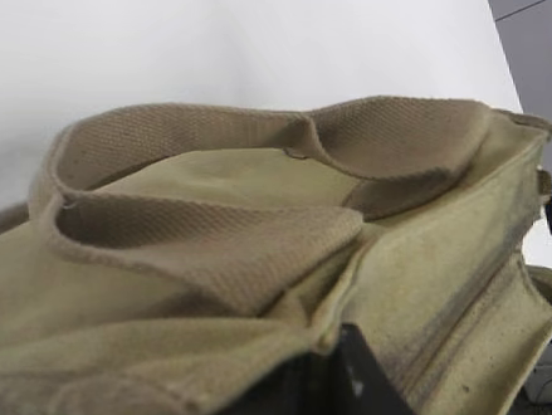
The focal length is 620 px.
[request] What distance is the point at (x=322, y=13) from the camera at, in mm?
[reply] 505 mm
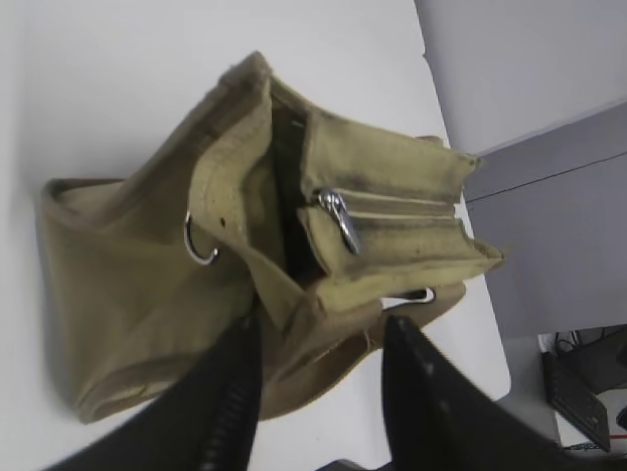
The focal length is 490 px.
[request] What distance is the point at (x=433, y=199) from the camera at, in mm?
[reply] 294 mm
